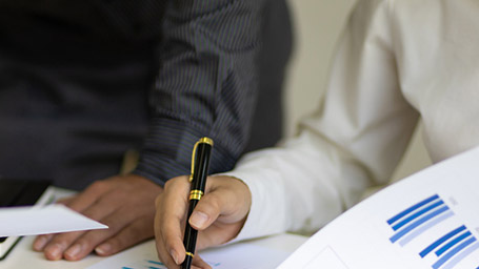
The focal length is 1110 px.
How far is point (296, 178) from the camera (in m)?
1.13
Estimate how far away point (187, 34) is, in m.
1.17
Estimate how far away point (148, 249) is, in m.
1.05
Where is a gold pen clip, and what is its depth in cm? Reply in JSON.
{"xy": [194, 153], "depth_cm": 99.2}
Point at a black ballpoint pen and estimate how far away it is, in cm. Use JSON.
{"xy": [194, 200], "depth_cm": 95.7}
